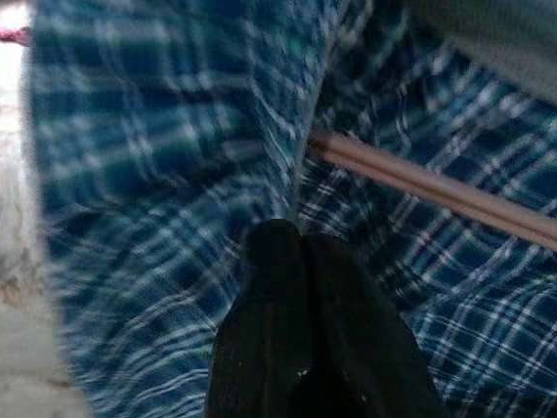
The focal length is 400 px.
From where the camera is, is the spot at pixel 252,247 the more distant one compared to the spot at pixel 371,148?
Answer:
Nope.
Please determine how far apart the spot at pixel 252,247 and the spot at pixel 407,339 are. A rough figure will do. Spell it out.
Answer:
Three centimetres.
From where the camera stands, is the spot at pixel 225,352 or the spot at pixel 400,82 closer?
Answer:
The spot at pixel 225,352.
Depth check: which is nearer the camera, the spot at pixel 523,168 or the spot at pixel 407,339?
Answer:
The spot at pixel 407,339.
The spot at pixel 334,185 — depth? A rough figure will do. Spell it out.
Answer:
Thirteen centimetres.
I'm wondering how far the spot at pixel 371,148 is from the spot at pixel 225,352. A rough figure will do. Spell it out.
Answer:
Eight centimetres.
